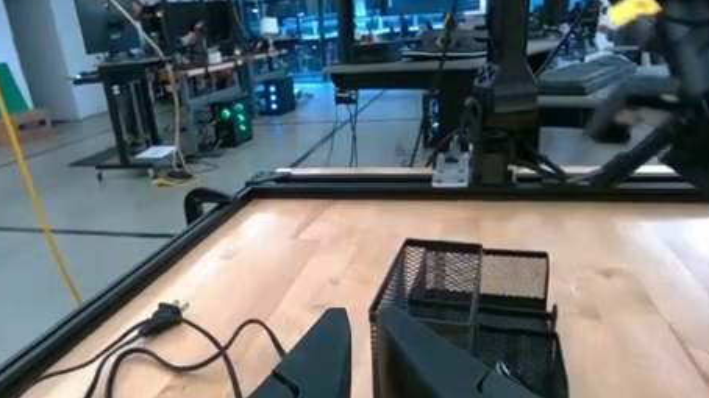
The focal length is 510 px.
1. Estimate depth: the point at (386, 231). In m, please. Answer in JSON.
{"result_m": 0.64}
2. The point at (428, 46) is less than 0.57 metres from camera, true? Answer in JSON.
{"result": false}
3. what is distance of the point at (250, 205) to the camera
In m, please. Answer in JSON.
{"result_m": 0.76}
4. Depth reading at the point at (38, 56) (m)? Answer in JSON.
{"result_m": 5.14}
